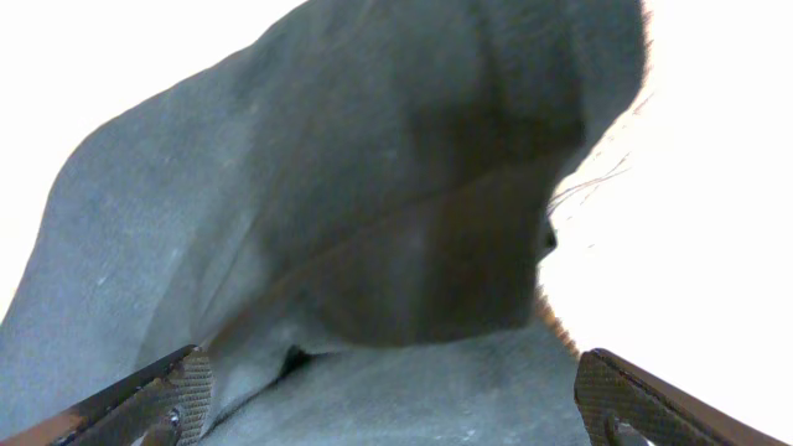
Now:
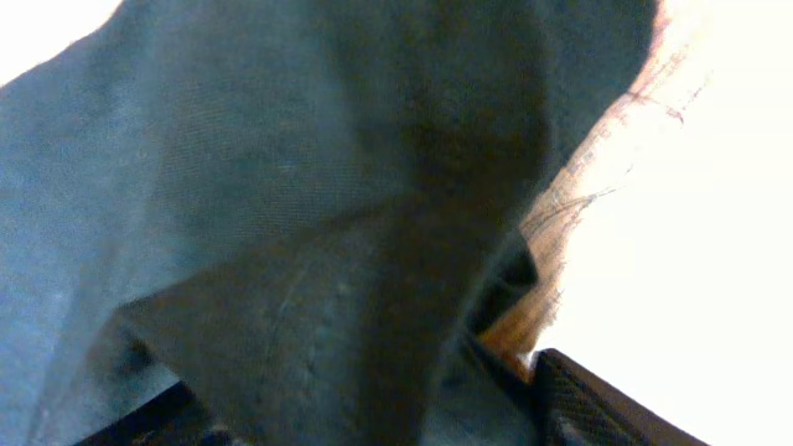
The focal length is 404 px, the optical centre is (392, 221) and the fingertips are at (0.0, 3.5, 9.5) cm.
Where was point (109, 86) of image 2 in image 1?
[249, 90]
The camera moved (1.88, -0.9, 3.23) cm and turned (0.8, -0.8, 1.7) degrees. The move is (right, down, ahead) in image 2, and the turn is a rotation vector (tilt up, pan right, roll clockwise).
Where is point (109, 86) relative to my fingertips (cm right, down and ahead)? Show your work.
Match in image 1: (249, 90)
Lens distortion: small
With the camera's turn undone = (249, 90) rotated by (-0.8, 0.8, -1.7) degrees = (252, 101)
Disparity in x = 252 - 109 = 143 px
Pixels from centre = 252 - 392 = -140 px
Depth = (focal length * move right - pixels from centre * move ahead) / disparity = (404 * 1.88 - (-140) * 3.23) / 143 = (759.52 - (-452.2)) / 143 = 1211.72 / 143 = 8.5 cm
Right of the camera = (x - centre x) * depth / focal length = (109 - 392) * 8.5 / 404 = -6.0 cm
Down from the camera = (y - centre y) * depth / focal length = (86 - 221) * 8.5 / 404 = -2.8 cm
Offset = (right, down, depth) - fingertips = (-6.0, -2.8, 8.5) - (0.0, 3.5, 9.5) = (-6.0, -6.3, -1.0) cm
Is that point where the fingertips would close? no
